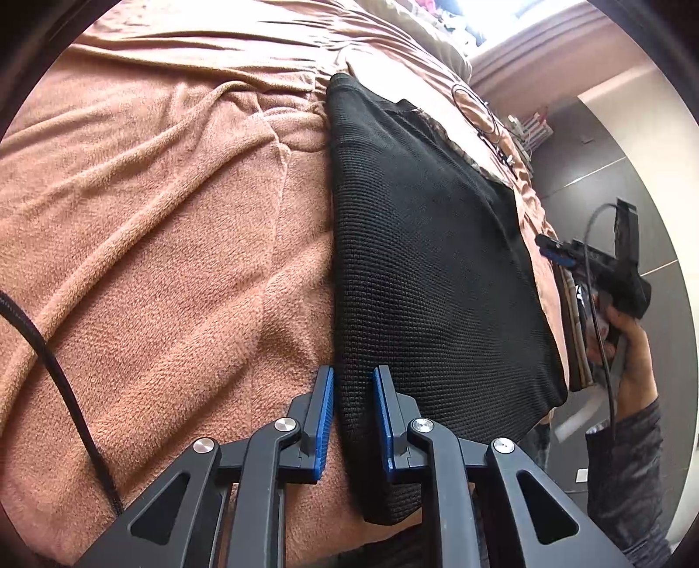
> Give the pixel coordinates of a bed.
column 153, row 240
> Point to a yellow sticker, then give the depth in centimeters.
This photo doesn't show any yellow sticker.
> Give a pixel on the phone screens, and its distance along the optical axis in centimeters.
I can't see the phone screens here.
